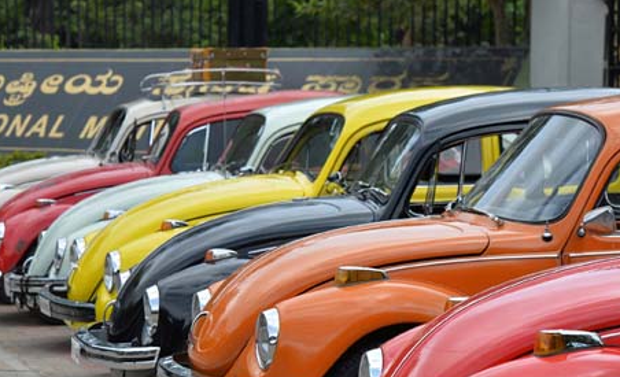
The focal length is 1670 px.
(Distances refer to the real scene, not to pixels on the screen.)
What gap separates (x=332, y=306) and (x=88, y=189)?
7.30 meters

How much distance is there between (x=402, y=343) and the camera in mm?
6245

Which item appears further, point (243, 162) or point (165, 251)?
point (243, 162)

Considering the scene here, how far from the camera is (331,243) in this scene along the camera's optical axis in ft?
25.1

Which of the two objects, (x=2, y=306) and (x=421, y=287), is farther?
(x=2, y=306)

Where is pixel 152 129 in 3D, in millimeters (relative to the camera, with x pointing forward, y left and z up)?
(15291, 1432, 537)

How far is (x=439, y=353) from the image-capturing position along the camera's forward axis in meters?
5.80

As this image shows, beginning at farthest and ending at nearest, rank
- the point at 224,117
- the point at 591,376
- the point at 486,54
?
1. the point at 486,54
2. the point at 224,117
3. the point at 591,376

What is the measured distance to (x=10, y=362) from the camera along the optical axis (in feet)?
36.9

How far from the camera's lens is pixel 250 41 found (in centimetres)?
2360

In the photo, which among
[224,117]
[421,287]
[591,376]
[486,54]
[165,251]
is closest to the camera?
[591,376]

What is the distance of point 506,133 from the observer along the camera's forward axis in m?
8.98

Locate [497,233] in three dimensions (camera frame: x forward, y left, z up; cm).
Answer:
(735, -82, -20)

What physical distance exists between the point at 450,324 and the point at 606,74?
13720 millimetres

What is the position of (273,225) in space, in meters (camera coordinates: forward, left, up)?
(9.11, 0.20, -0.20)

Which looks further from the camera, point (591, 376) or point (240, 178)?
point (240, 178)

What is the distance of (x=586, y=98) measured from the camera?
9306 millimetres

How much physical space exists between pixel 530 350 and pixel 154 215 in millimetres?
5648

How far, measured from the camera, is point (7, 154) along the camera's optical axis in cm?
2272

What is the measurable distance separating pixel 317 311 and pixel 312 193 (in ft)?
11.5

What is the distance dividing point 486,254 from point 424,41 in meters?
15.4

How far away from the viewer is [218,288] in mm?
7976

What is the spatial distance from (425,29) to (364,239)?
1608 centimetres
